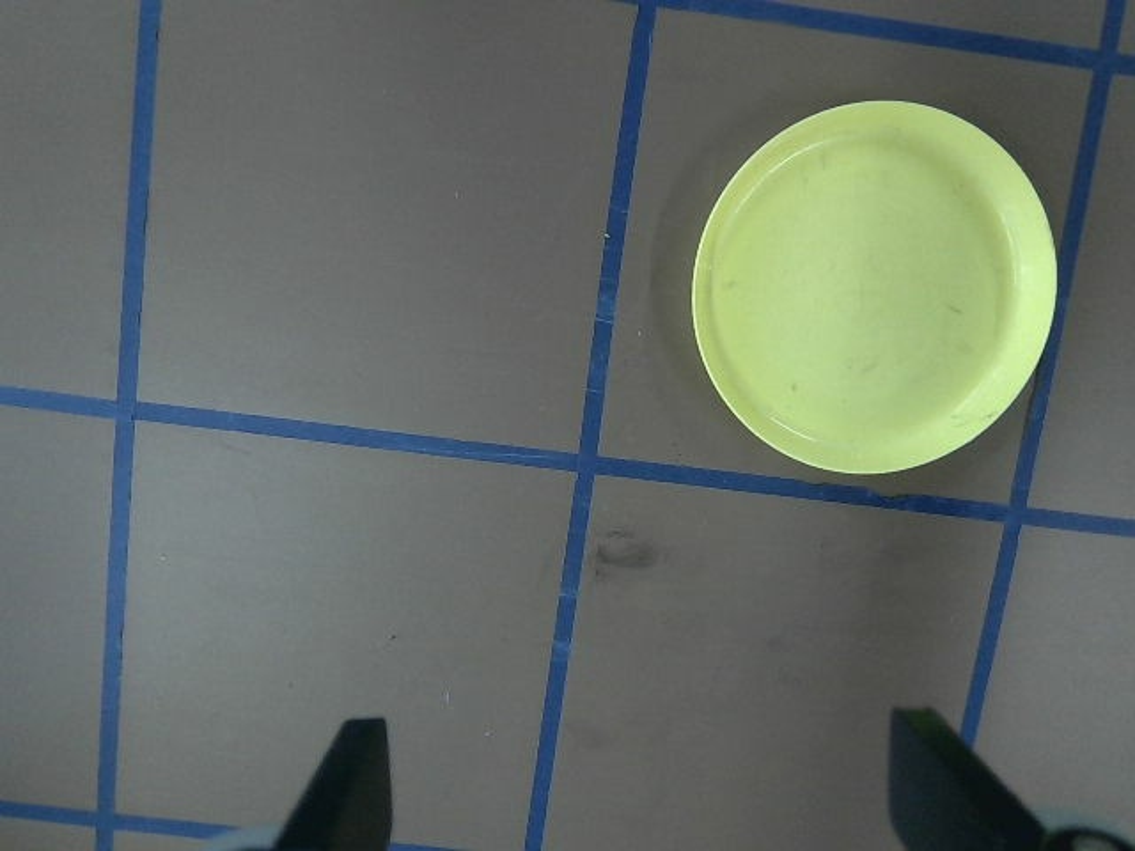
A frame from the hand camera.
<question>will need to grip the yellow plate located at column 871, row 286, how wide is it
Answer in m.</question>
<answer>0.189 metres</answer>
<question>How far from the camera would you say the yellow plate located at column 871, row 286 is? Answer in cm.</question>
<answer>43.1 centimetres</answer>
